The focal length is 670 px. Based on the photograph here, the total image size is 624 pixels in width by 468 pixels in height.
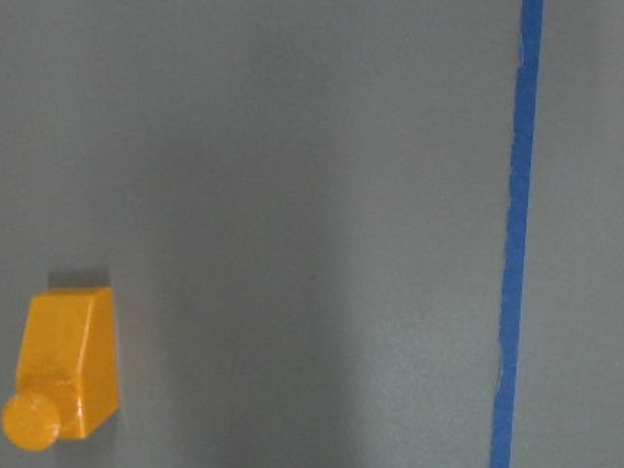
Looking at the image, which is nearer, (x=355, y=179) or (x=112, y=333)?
(x=355, y=179)

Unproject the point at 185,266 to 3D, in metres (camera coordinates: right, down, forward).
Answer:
(-0.064, 0.016, 0.347)

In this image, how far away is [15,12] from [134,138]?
85 mm

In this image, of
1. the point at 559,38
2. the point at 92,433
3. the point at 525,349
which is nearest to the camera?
the point at 559,38

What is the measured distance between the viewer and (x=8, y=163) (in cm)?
34.9

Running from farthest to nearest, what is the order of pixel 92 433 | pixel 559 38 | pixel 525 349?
pixel 92 433 > pixel 525 349 > pixel 559 38

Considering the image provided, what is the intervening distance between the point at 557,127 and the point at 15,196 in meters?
0.273

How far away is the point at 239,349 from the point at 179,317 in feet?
0.113

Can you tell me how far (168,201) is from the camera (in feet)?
1.126

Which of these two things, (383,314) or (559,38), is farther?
(383,314)

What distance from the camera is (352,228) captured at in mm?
335

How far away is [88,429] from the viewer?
0.328m

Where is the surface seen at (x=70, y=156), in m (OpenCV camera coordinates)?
(-0.121, -0.039, 0.345)

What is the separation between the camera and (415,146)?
325 mm

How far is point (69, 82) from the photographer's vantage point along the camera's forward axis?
340mm

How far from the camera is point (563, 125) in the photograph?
12.41 inches

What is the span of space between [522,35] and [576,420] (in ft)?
0.639

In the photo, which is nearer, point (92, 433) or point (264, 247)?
point (264, 247)

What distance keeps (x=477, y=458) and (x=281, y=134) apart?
19.3cm

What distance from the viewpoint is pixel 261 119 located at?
33.2 centimetres

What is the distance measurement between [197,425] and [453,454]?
13.3 cm

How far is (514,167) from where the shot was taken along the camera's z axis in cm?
32.1

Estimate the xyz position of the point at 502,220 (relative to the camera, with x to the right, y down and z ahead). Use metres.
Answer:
(0.094, -0.007, 0.326)
